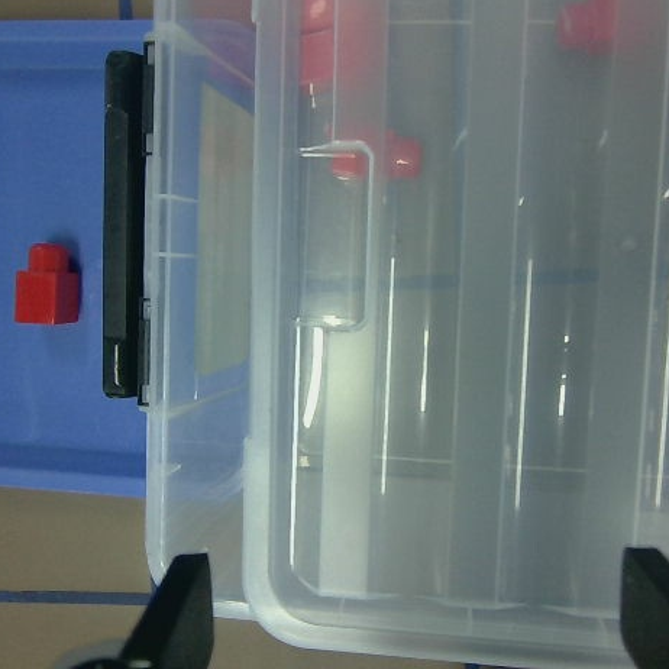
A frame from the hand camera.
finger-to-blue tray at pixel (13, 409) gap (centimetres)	43.6
